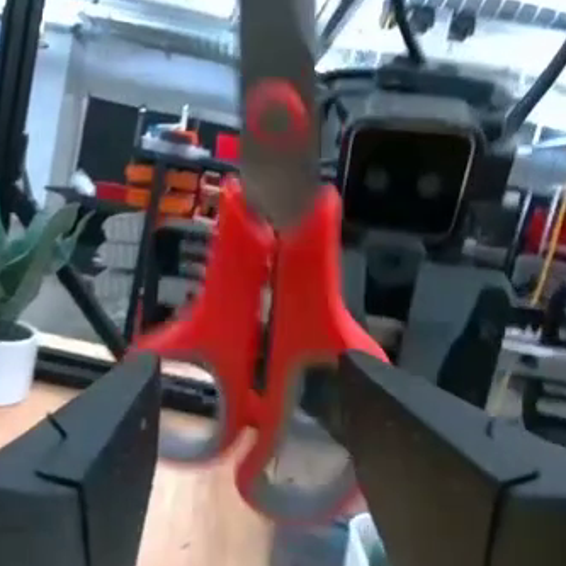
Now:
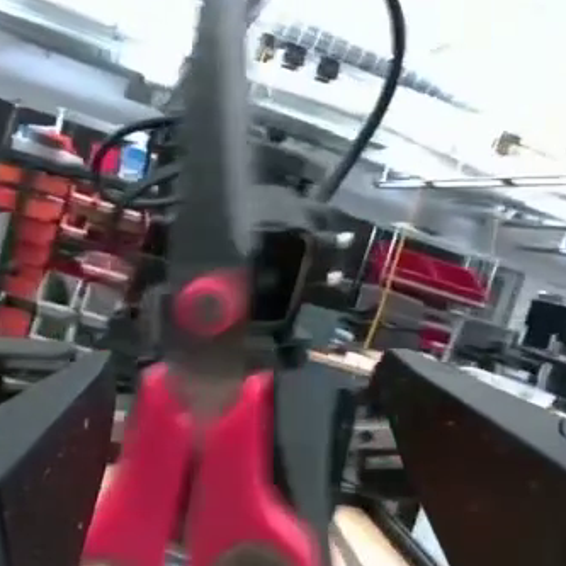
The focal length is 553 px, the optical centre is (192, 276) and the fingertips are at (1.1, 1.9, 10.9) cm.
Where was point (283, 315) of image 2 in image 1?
[445, 228]
